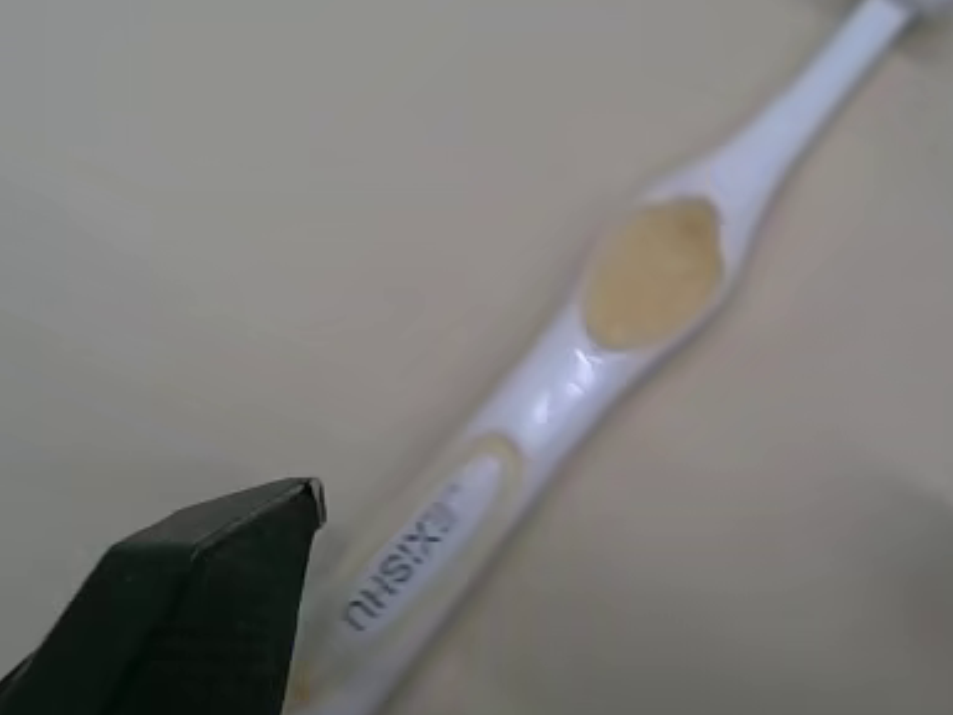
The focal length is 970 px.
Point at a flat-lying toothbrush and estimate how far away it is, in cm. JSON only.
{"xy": [605, 337], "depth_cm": 11.4}
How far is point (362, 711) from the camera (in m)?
0.104
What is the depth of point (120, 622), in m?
0.064
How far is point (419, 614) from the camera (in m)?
0.106
